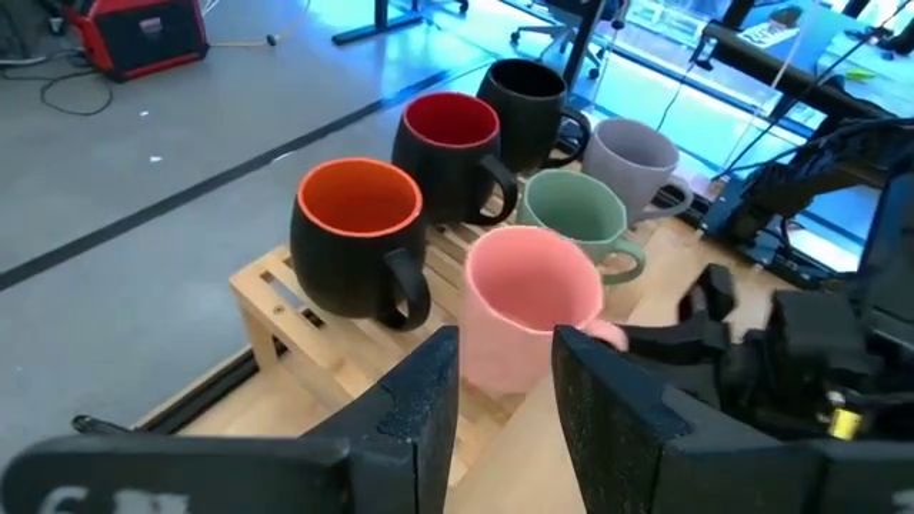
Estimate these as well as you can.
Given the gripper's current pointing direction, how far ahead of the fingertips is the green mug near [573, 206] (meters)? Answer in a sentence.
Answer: Moving straight along its axis, the tool tip reaches the level of the green mug near [573, 206] after 0.310 meters.
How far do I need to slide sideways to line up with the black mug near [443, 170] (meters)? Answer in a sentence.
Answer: The side-to-side move that centers the gripper on the black mug near [443, 170] is 0.027 meters to the left.
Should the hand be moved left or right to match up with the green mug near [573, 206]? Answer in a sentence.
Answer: Relative to the gripper, the green mug near [573, 206] is on the right.
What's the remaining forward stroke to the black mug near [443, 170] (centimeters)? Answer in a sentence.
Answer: The approach-axis offset between the TCP and the black mug near [443, 170] is 31.2 centimeters.
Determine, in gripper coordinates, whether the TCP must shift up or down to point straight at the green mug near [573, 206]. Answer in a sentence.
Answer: To aim directly at the green mug near [573, 206], the end effector must shift, in its own frame, down.
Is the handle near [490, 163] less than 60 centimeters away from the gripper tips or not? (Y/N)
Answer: Y.
